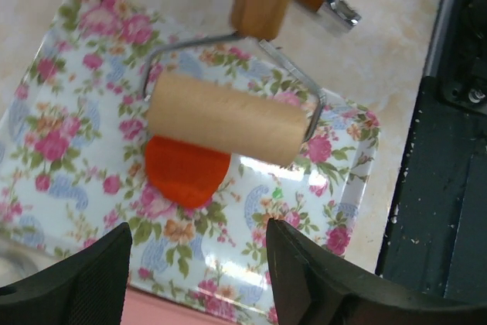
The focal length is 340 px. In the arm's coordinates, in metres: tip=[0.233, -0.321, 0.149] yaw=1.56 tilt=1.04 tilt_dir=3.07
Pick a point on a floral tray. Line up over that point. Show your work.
Floral tray: pixel (59, 185)
Where the gripper would land: (188, 235)
Offset right in the image ≈ -0.103 m
Offset up in the image ≈ 0.040 m
Image right, in the arm's axes = (cos(yaw), sin(yaw)) = (cos(1.56), sin(1.56)) = (0.011, 1.000)
Image up, in the arm's axes = (-sin(yaw), cos(yaw)) = (-1.000, 0.011)
Move = offset right · image right + offset up · image up = -0.103 · (0.011, 1.000) + 0.040 · (-1.000, 0.011) = (-0.041, -0.103) m
Goal = tip + move = (0.233, -0.321) + (-0.041, -0.103) = (0.192, -0.424) m
Length of the move = √((-0.041)² + (-0.103)²) = 0.111 m
Lined up to begin with (within 0.02 m)? 0.111 ≥ 0.02, so no
